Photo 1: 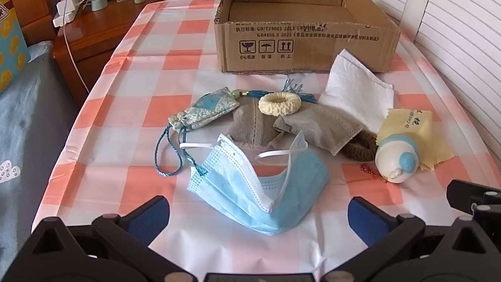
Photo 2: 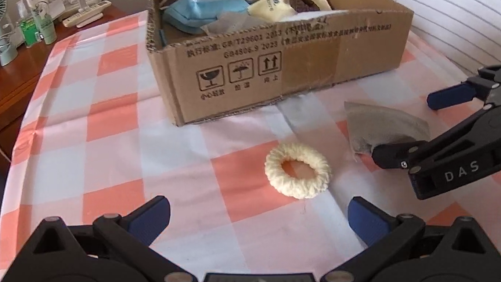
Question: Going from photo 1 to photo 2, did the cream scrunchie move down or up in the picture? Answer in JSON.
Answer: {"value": "down"}

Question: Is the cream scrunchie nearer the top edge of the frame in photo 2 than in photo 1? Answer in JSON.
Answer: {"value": "no"}

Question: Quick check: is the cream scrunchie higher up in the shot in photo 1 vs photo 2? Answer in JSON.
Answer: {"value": "yes"}

